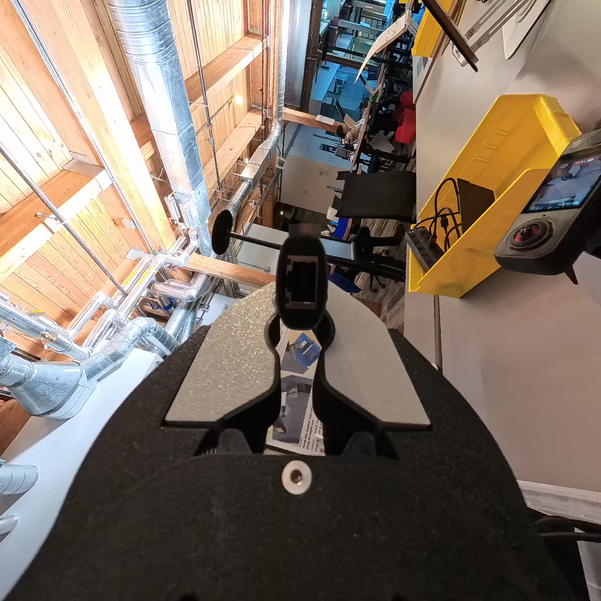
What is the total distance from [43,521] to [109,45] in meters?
4.169

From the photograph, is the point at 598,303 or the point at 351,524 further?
the point at 598,303

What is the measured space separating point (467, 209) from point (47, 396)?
2.977m

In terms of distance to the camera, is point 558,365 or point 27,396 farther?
point 27,396

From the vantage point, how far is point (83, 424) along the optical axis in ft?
7.604

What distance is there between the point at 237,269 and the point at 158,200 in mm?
1175

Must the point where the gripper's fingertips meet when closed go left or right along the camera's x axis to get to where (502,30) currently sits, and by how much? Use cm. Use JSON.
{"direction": "right", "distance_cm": 58.5}

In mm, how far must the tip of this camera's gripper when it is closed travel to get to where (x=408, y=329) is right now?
671

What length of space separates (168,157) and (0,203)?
1365mm

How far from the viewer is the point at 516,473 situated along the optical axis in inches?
12.28

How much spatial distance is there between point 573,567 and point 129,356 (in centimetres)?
319.5

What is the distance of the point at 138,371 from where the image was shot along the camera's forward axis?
8.535ft

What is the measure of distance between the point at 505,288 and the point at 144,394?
1.691 feet

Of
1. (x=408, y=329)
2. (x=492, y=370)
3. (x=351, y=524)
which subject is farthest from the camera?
(x=408, y=329)

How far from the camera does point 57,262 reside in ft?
8.044

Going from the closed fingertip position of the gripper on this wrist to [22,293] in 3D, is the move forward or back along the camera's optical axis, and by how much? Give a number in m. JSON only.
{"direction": "forward", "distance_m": 2.083}

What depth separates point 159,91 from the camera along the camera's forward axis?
6.852 feet

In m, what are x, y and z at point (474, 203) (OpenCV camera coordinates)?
(0.329, -0.183, 0.476)

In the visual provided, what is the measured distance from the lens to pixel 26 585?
0.039 m

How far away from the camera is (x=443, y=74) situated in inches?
47.05

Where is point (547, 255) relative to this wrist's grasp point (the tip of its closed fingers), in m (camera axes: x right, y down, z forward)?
(0.166, -0.021, 0.024)

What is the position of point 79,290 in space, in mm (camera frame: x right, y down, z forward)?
(-2433, -105, 2770)

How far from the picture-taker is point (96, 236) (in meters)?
2.792

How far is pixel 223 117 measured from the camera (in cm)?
475.1

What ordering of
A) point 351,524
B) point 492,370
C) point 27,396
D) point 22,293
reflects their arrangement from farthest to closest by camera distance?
1. point 22,293
2. point 27,396
3. point 492,370
4. point 351,524

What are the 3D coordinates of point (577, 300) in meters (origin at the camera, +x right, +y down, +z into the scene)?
(0.330, 0.000, 0.300)

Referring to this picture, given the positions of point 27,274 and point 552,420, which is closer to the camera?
point 552,420
